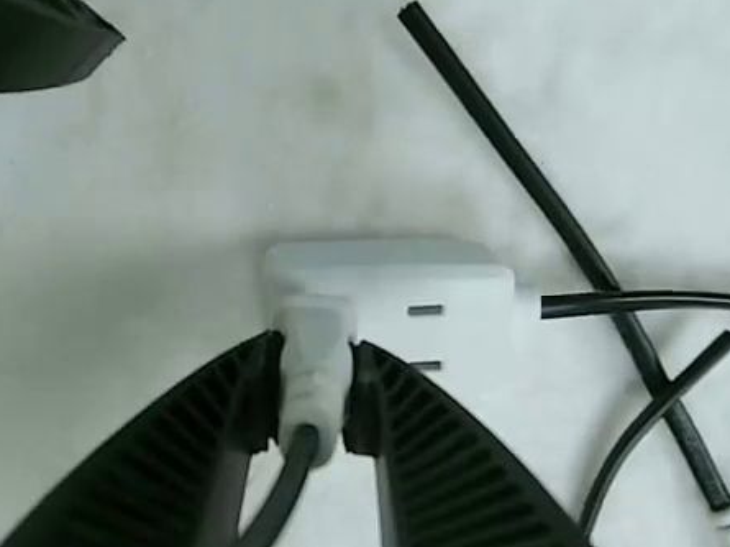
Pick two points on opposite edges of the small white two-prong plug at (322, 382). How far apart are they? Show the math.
Physical size ~ 1.2 cm
Edges: (281, 382), (351, 382)
Size in pixels = 351 - 281 = 70 px
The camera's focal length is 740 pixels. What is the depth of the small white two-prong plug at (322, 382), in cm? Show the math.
Distance from the camera = focal length * physical size / size in pixels = 740 * 1.2 / 70 = 12.7 cm
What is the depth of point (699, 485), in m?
0.169
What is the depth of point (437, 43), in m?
0.156
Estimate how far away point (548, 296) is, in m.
0.163
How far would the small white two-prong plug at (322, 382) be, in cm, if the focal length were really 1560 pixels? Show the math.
Distance from the camera = focal length * physical size / size in pixels = 1560 * 1.2 / 70 = 26.7 cm
